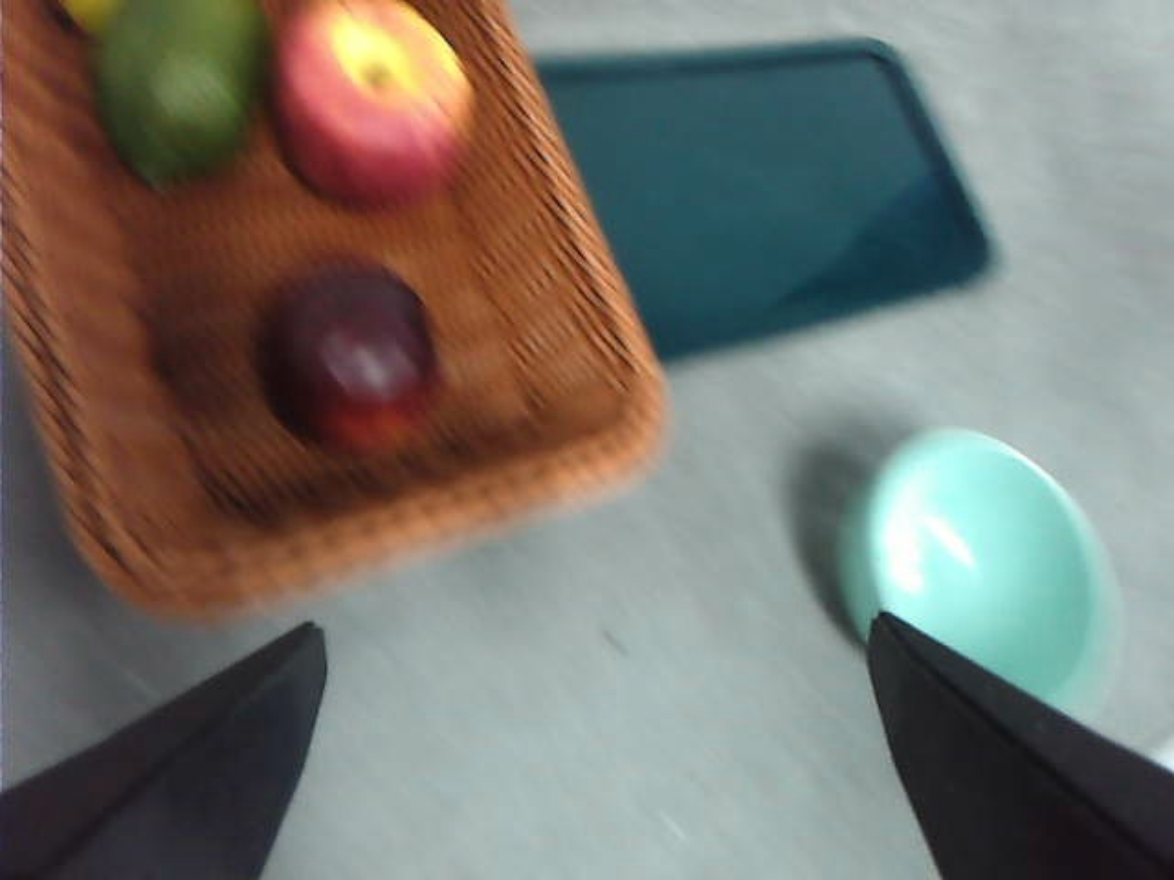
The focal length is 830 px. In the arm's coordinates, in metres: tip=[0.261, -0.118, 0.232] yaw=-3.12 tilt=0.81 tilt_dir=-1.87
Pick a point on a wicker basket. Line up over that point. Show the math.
Wicker basket: at (202, 508)
Spot straight below the gripper: (427, 733)
Error right in the image ~ -0.085 m
Error up in the image ~ 0.072 m
Image right, in the arm's axes = (cos(yaw), sin(yaw)) = (cos(-3.12), sin(-3.12)) = (-1.000, -0.022)
Image up, in the arm's axes = (-sin(yaw), cos(yaw)) = (0.022, -1.000)
Move = error right * image right + error up * image up = -0.085 * (-1.000, -0.022) + 0.072 * (0.022, -1.000) = (0.087, -0.070) m
Target = tip + move = (0.261, -0.118) + (0.087, -0.070) = (0.348, -0.188) m
Distance to move = sqrt(0.087**2 + (-0.070)**2) = 0.112 m
Lined up before moving (within 0.02 m)? 0.112 >= 0.02, so no
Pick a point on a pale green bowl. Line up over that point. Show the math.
Pale green bowl: at (963, 541)
Spot straight below the gripper: (427, 733)
Error right in the image ~ 0.262 m
Error up in the image ~ 0.095 m
Image right, in the arm's axes = (cos(yaw), sin(yaw)) = (cos(-3.12), sin(-3.12)) = (-1.000, -0.022)
Image up, in the arm's axes = (-sin(yaw), cos(yaw)) = (0.022, -1.000)
Move = error right * image right + error up * image up = 0.262 * (-1.000, -0.022) + 0.095 * (0.022, -1.000) = (-0.260, -0.101) m
Target = tip + move = (0.261, -0.118) + (-0.260, -0.101) = (0.001, -0.219) m
Distance to move = sqrt((-0.260)**2 + (-0.101)**2) = 0.279 m
Lined up before moving (within 0.02 m)? 0.279 >= 0.02, so no
